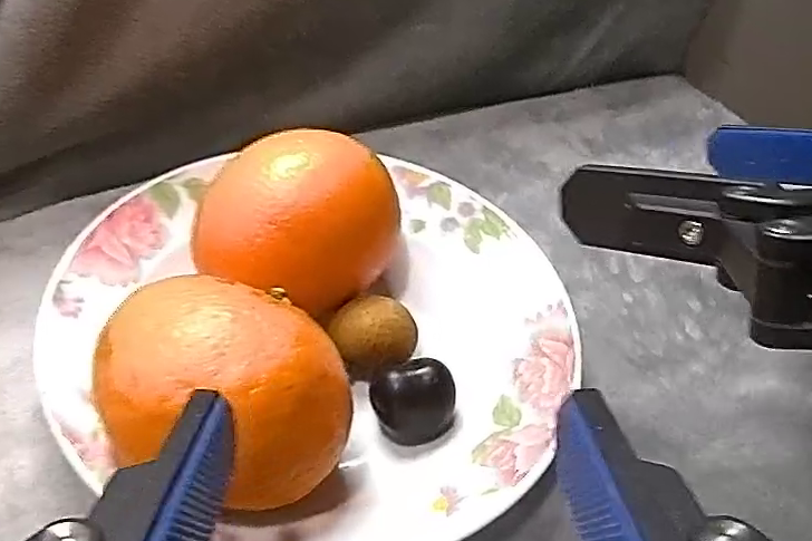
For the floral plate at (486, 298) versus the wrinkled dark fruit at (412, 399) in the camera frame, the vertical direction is up.
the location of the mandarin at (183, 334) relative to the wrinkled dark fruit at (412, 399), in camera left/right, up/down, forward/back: 2 inches to the left, 1 inch up and 2 inches back
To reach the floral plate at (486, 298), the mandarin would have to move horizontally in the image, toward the right.
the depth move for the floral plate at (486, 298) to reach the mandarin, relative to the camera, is closer
